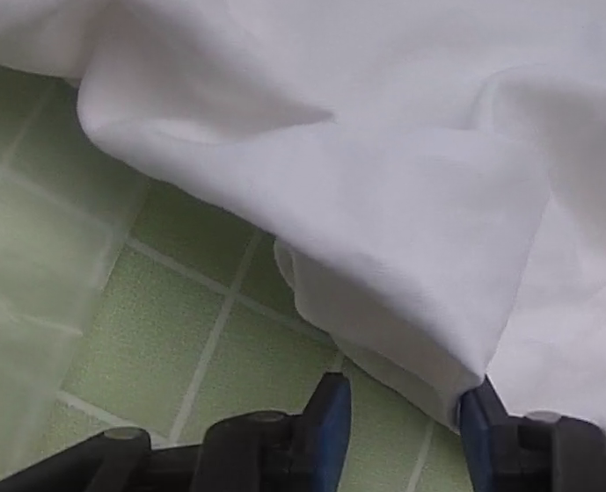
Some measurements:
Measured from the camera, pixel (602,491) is 7 cm away.
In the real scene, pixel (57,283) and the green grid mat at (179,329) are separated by 4 cm, point to point.
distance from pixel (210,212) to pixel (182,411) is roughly 6 cm
